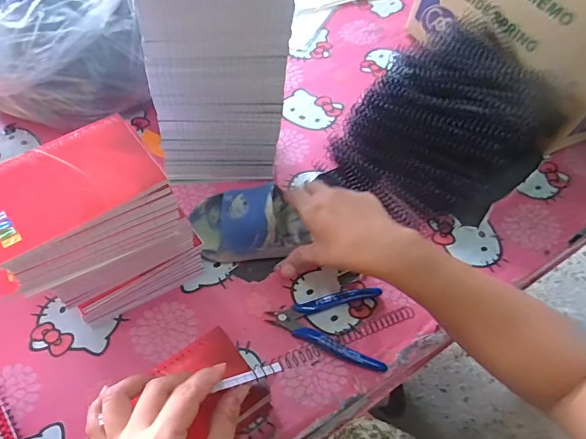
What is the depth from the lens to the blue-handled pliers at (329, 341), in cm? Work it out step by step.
Edge pixels: (268, 313), (387, 369)
Actual span across the line of sight: about 13.4 cm
Apparent span = sqrt((387 - 268)^2 + (369 - 313)^2) = 132 px
Focal length: about 430 px
Depth = focal length * actual span / apparent span = 430 * 13.4 / 132 = 43.7 cm
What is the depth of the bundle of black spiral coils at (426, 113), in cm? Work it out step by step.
Edge pixels: (514, 50), (385, 208)
Actual span across the line of sight: about 24.6 cm
Apparent span = sqrt((514 - 385)^2 + (208 - 50)^2) = 204 px
Depth = focal length * actual span / apparent span = 430 * 24.6 / 204 = 51.9 cm
